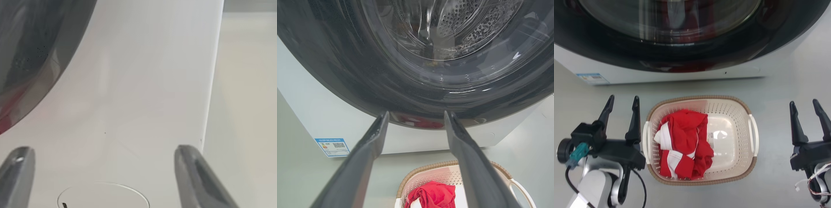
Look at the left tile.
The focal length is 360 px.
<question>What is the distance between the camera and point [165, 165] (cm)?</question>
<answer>About 39.1 centimeters.</answer>
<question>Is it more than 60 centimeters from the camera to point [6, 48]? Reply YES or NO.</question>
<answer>NO.</answer>
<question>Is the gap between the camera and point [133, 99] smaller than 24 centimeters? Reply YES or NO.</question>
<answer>NO.</answer>
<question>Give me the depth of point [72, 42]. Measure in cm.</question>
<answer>About 24.6 centimeters.</answer>
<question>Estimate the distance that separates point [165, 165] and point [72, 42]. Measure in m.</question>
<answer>About 0.196 meters.</answer>
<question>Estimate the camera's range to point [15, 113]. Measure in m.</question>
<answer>About 0.294 meters.</answer>
